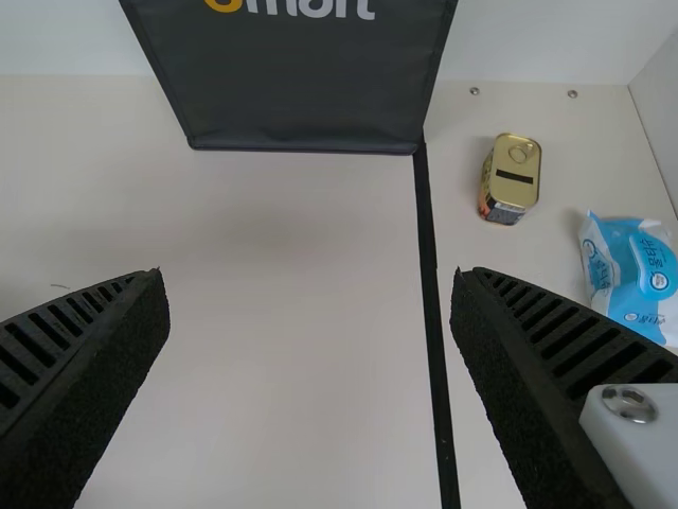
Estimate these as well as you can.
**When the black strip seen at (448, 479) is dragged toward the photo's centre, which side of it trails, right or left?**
right

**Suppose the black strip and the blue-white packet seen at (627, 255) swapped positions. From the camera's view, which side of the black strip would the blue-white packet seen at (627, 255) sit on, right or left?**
left

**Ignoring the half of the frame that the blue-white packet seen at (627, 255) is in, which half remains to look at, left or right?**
left

